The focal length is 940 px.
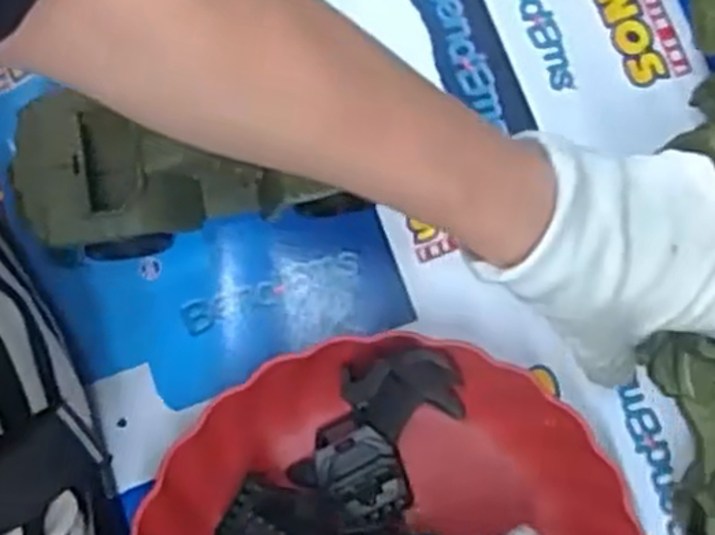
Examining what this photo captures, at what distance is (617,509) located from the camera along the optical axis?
0.470 m

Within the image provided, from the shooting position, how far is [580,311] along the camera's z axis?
39.8 centimetres

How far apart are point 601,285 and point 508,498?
0.540 feet

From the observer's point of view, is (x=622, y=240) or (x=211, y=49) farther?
(x=622, y=240)

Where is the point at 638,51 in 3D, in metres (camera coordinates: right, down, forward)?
(0.163, -0.126, 0.532)

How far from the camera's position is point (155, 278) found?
1.744 ft

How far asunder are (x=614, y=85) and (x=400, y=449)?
23.8cm

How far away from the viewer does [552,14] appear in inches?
21.13

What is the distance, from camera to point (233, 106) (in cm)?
32.2

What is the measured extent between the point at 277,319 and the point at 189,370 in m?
0.054

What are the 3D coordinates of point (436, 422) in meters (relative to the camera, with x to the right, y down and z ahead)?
(0.042, 0.082, 0.505)

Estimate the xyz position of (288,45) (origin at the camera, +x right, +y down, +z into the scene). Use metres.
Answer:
(-0.024, -0.076, 0.321)

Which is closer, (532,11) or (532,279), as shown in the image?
(532,279)

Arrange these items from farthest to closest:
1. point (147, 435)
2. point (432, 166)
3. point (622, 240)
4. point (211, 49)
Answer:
point (147, 435), point (622, 240), point (432, 166), point (211, 49)

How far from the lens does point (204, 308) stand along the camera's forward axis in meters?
0.526

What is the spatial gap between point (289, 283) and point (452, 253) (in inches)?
3.62

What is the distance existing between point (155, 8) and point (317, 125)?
70 mm

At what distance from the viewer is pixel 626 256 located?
38.8 cm

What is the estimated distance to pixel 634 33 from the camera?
0.533 meters

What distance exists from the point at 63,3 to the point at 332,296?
269 mm

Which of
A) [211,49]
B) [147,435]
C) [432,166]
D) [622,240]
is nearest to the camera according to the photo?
[211,49]

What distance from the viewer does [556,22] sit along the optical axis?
536 mm

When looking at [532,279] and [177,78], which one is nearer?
[177,78]
